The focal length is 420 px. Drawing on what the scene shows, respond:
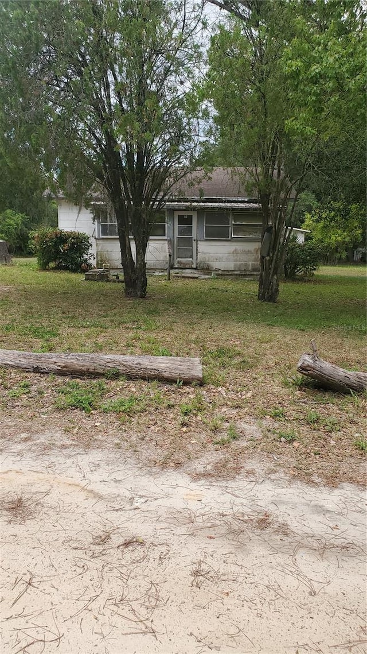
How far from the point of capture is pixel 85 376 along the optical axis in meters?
4.84

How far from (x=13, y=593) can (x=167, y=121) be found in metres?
8.52

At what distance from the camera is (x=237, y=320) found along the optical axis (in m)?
8.45

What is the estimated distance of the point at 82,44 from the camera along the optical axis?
8.16 metres

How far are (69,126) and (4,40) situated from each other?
1.88 m

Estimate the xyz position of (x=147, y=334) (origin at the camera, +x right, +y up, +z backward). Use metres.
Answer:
(-0.58, -0.12, -6.88)

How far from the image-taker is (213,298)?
11.7 metres

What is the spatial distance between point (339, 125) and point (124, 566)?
7330 mm

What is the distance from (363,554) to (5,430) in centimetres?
293

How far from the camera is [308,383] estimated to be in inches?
187

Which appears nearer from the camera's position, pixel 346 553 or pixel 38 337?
pixel 346 553

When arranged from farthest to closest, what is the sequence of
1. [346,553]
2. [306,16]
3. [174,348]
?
[306,16]
[174,348]
[346,553]

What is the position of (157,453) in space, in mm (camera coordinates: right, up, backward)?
(-204, -1015, -3387)

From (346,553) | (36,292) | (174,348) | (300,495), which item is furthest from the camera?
(36,292)

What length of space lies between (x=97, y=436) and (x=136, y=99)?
7.06 m

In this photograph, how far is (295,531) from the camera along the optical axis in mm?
2498

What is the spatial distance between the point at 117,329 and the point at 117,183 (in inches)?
176

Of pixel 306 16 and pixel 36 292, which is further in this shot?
pixel 36 292

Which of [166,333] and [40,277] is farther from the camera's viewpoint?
[40,277]

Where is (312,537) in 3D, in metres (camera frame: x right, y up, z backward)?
(0.75, -1.22, -2.46)

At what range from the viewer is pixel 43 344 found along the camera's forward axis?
19.7ft

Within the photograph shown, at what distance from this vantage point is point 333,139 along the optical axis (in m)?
8.77

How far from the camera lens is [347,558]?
2301 mm
